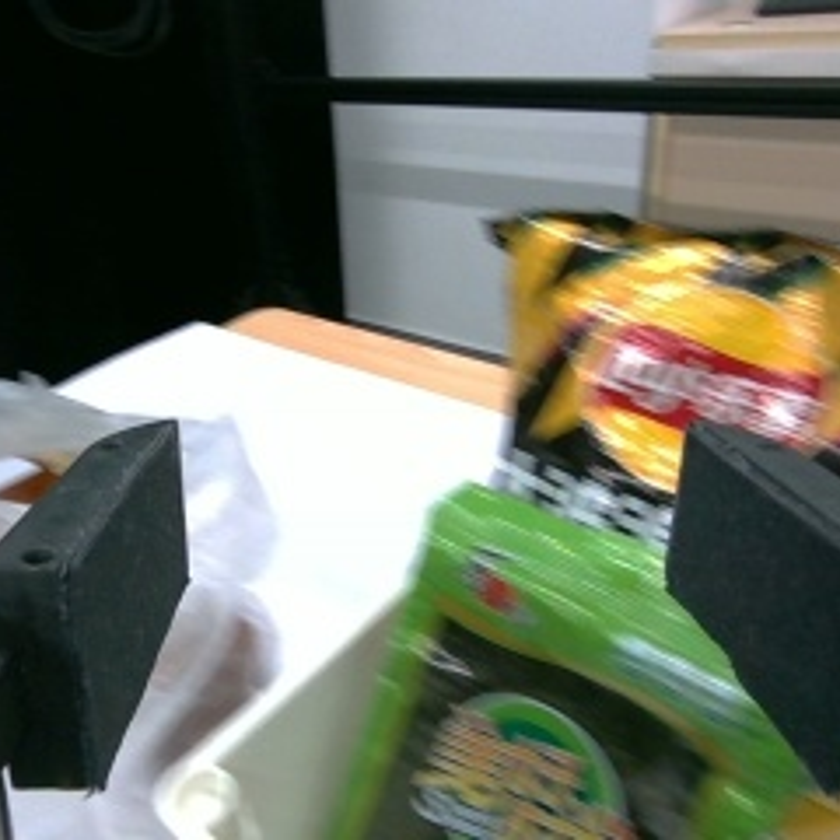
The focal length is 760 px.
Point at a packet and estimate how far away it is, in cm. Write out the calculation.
Pixel: (568, 726)
Edge pixels: (388, 655), (806, 784)
Size in pixels = sqrt((806 - 388)^2 + (784 - 655)^2) = 437 px
True size ≈ 10.9 cm
Distance = focal length * true size / size in pixels = 760 * 10.9 / 437 = 19.0 cm
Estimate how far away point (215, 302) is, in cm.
175.3
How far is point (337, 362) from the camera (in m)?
0.617
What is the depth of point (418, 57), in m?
1.491
